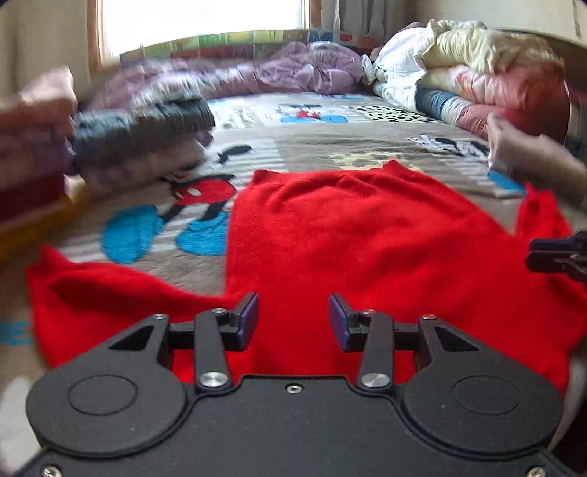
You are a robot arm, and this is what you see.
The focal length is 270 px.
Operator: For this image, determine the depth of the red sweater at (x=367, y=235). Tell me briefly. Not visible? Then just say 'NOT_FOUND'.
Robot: 24.4 cm, roughly.
